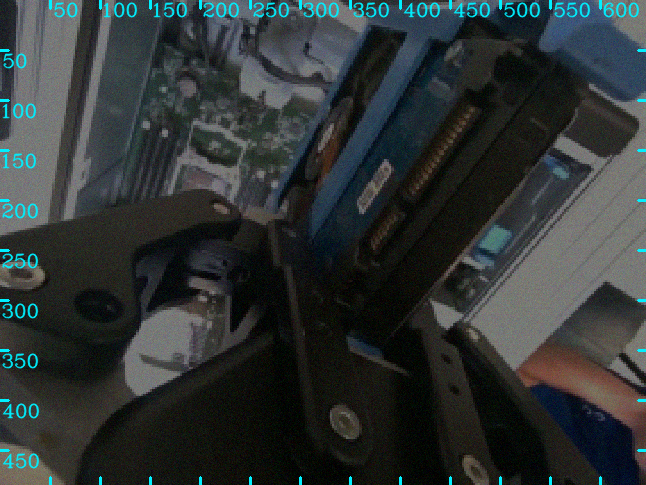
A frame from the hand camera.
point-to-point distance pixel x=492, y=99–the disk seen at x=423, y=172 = 2 cm.
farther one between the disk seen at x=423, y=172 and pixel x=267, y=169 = Pixel x=267, y=169.
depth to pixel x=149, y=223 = 9 cm.
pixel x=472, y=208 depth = 9 cm.
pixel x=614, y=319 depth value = 109 cm.
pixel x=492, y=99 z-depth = 8 cm.
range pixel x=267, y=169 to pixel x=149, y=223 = 41 cm.
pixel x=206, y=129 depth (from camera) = 47 cm.
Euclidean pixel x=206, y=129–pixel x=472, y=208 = 43 cm.
